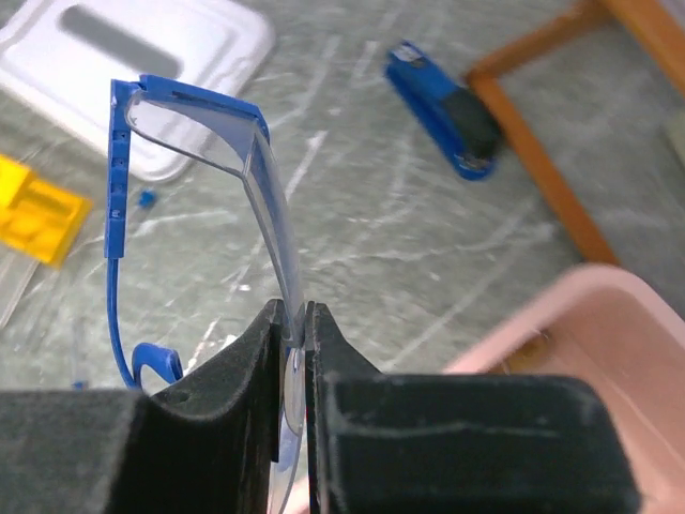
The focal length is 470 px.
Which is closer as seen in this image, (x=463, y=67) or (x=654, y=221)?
(x=654, y=221)

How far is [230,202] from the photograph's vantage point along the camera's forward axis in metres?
0.459

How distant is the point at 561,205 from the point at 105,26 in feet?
1.668

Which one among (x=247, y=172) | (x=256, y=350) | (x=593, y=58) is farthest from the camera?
(x=593, y=58)

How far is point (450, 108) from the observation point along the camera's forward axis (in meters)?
0.410

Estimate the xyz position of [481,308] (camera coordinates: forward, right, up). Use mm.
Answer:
(423, 123, -46)

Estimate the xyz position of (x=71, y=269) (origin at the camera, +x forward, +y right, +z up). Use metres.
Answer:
(0.454, -0.276, -0.013)

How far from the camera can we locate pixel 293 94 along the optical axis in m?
0.481

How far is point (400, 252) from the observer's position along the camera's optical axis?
43.8cm

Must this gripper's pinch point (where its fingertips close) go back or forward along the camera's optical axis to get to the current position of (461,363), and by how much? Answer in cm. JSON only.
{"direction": "forward", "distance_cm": 12.7}

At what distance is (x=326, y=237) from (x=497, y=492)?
0.417 m

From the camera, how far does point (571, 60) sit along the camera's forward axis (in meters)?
0.468

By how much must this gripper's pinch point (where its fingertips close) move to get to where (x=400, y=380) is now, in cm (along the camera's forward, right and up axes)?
(-11.3, 1.9, 0.9)

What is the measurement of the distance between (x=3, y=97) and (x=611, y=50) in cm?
65.3

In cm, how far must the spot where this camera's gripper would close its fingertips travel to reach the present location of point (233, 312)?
30.2

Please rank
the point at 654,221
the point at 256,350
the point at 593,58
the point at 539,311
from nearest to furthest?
the point at 256,350 → the point at 539,311 → the point at 654,221 → the point at 593,58

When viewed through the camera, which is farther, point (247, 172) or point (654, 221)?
point (654, 221)

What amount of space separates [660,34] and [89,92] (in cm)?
50.6

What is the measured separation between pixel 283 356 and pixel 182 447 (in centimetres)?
7.9

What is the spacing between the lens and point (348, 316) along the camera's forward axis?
428 mm

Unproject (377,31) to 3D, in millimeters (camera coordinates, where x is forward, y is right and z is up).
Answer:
(491, 36, 238)

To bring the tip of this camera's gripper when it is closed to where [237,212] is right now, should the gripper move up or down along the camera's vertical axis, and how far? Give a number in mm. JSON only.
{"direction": "up", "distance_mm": 62}

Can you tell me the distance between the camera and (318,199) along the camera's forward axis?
1.489ft

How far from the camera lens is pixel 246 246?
0.448m

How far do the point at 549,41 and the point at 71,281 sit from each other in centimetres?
52.2

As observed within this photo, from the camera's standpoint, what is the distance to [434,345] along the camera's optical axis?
0.418m
